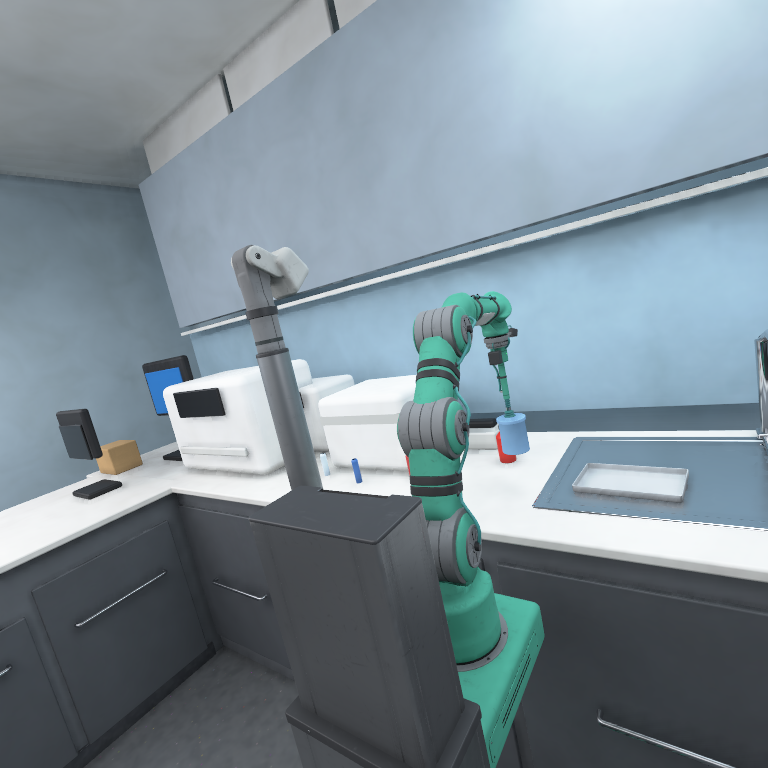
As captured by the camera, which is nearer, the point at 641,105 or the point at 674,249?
the point at 641,105

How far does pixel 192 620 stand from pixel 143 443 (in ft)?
6.605

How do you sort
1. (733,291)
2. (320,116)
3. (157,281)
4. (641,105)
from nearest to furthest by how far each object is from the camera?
(641,105), (733,291), (320,116), (157,281)

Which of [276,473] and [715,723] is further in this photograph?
[276,473]

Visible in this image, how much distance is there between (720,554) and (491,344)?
2.168ft

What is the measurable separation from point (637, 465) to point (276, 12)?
99.36 inches

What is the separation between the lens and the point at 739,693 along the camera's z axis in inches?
33.79

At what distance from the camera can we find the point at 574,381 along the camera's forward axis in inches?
70.88

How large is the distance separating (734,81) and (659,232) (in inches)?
17.28

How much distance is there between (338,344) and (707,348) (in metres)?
1.721

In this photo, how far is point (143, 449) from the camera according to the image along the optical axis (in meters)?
3.630

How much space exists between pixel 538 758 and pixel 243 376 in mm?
1617

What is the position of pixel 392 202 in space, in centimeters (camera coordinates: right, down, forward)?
(3.8, -81.4, 192.0)

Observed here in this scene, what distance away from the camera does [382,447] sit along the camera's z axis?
158.7 cm

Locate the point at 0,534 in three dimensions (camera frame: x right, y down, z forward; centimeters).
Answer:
(-166.8, 65.5, 186.2)

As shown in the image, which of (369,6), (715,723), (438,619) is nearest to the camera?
(438,619)

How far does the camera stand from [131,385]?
11.786ft

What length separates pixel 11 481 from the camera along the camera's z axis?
2.932m

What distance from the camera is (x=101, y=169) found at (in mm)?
3265

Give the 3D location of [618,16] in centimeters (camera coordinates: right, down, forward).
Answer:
(72.5, -113.6, 132.4)

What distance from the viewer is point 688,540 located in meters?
0.877

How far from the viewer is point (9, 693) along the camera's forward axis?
1.537 meters
